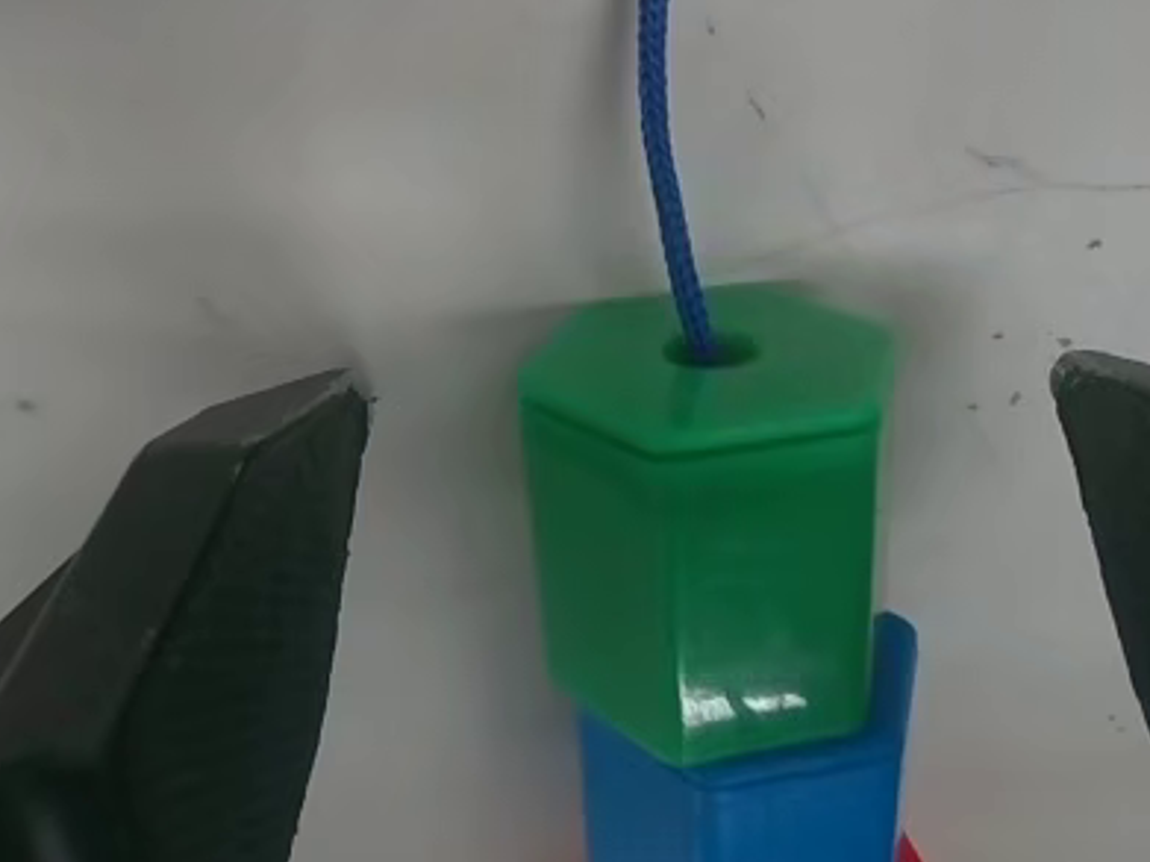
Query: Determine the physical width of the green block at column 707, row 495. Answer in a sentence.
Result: The real width of the green block at column 707, row 495 is roughly 2.8 centimeters.
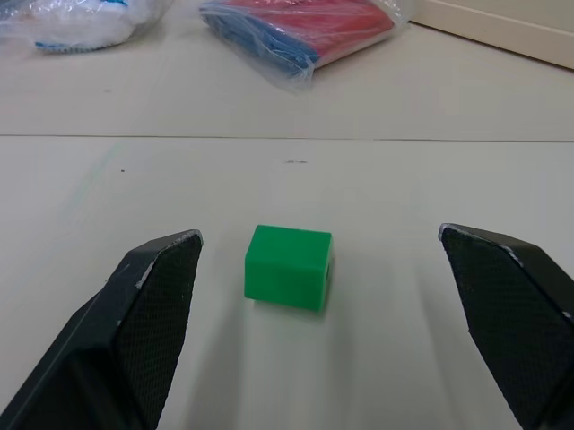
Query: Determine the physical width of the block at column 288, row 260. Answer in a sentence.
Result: The real width of the block at column 288, row 260 is roughly 2.7 centimeters.
